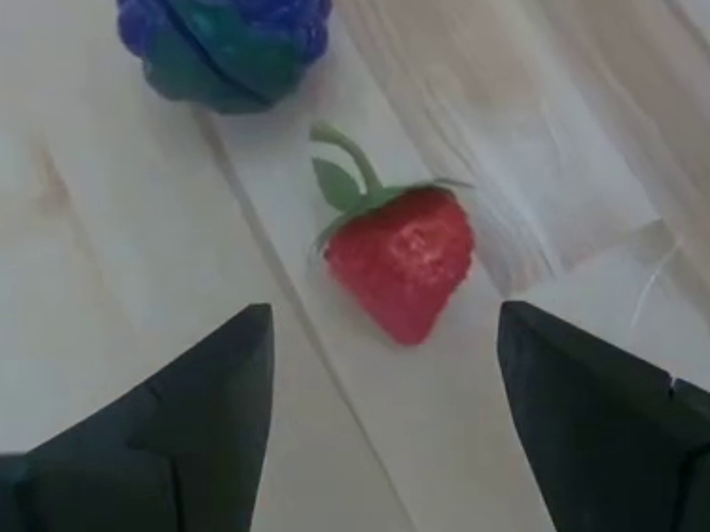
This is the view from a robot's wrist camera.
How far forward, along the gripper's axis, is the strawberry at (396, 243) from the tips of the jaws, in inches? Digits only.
0.8
